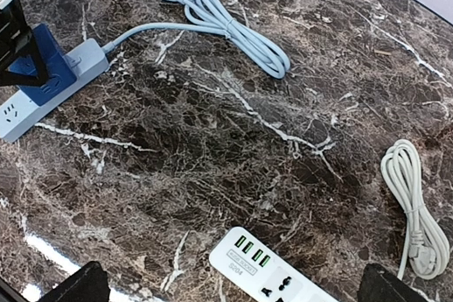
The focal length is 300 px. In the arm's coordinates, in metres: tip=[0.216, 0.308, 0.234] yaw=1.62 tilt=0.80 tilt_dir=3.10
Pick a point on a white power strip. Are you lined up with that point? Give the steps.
White power strip: at (240, 257)
Going straight down, the gripper lands at: (217, 254)
Gap right in the image ≈ 0.023 m
Gap up in the image ≈ -0.003 m
Image right, in the arm's axes = (cos(yaw), sin(yaw)) = (cos(1.62), sin(1.62)) = (-0.049, 0.999)
Image up, in the arm's axes = (-sin(yaw), cos(yaw)) = (-0.999, -0.049)
Move = gap right × image right + gap up × image up = 0.023 × (-0.049, 0.999) + (-0.003) × (-0.999, -0.049) = (0.002, 0.023) m
New position = tip + move = (0.216, 0.308) + (0.002, 0.023) = (0.218, 0.331) m
Distance to move = √(0.002² + 0.023²) = 0.023 m
Lined up (within 0.02 m)? 0.023 ≥ 0.02, so no
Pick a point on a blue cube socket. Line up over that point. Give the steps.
Blue cube socket: at (60, 73)
Going straight down, the gripper lands at: (217, 254)
Gap right in the image ≈ -0.179 m
Gap up in the image ≈ 0.179 m
Image right, in the arm's axes = (cos(yaw), sin(yaw)) = (cos(1.62), sin(1.62)) = (-0.049, 0.999)
Image up, in the arm's axes = (-sin(yaw), cos(yaw)) = (-0.999, -0.049)
Move = gap right × image right + gap up × image up = -0.179 × (-0.049, 0.999) + 0.179 × (-0.999, -0.049) = (-0.170, -0.188) m
New position = tip + move = (0.216, 0.308) + (-0.170, -0.188) = (0.046, 0.120) m
Distance to move = √((-0.170)² + (-0.188)²) = 0.253 m
Already lined up (within 0.02 m)? 0.253 ≥ 0.02, so no
